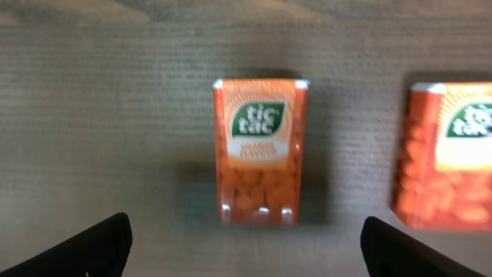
In the wrist view, the vertical jog that puts the tool tip in line with the orange box at (260, 105) is 1.7 in up.
The left/right displacement of the orange box at (260, 105) relative to the tool tip is 0.2 in right.
In the gripper's forward direction, the gap from the tips to the orange box at (260, 105) measures 1.0 in.
